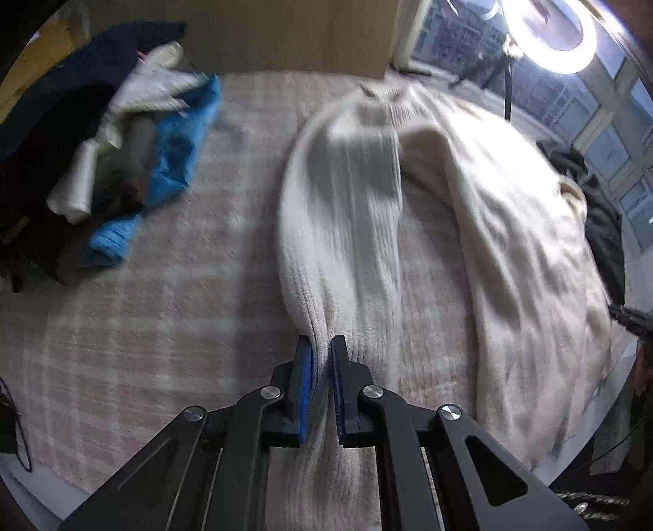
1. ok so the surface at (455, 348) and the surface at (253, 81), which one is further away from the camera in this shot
the surface at (253, 81)
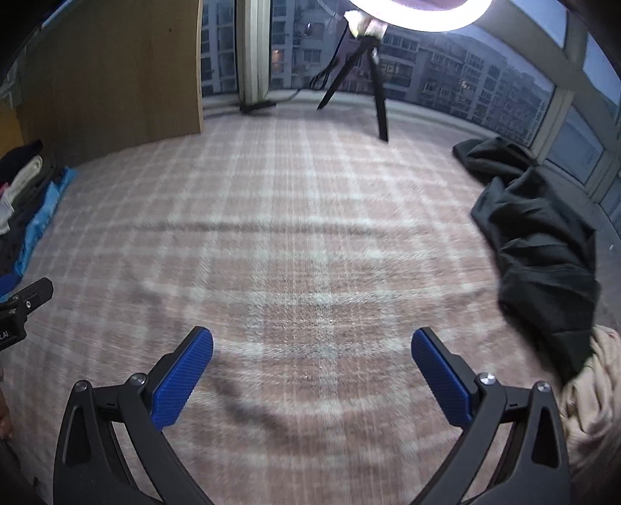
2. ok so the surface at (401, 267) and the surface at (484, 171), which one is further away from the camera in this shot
the surface at (484, 171)
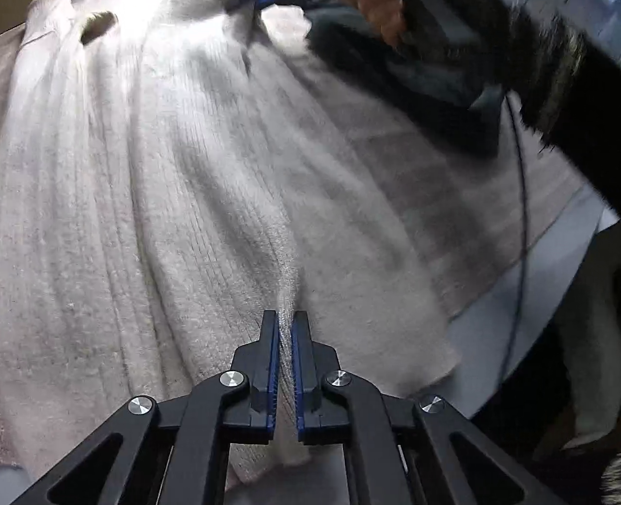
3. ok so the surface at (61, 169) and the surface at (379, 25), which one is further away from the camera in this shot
the surface at (379, 25)
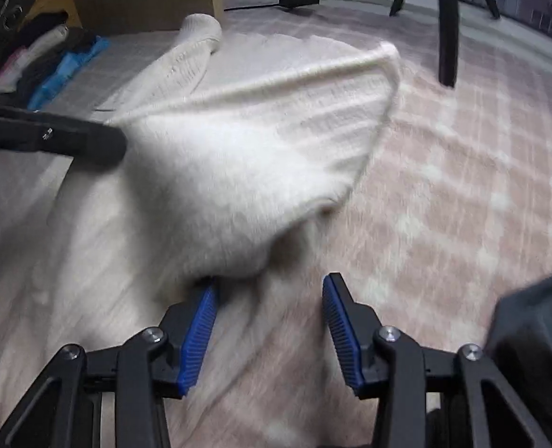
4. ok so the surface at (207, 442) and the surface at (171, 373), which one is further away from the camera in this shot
the surface at (207, 442)
